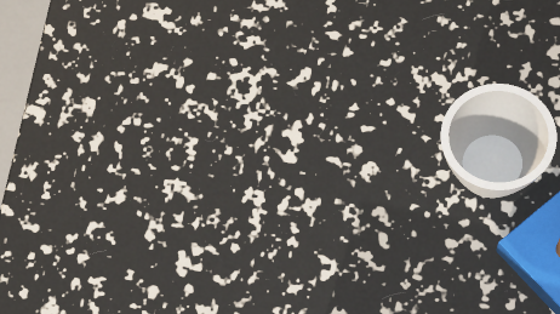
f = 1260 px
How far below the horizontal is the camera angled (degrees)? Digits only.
69

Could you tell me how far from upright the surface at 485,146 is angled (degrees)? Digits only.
90

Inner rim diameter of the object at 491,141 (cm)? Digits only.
4.7

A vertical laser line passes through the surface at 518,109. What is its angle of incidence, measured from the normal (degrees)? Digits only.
78

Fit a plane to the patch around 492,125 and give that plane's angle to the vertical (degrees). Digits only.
16

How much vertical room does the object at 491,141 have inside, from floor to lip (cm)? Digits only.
3.7

